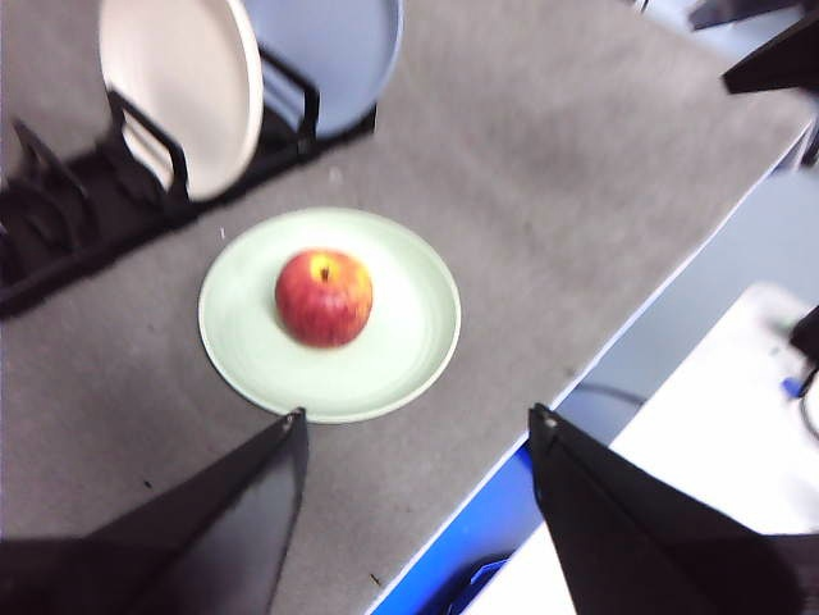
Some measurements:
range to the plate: 46 cm
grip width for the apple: 7 cm
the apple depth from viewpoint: 41 cm
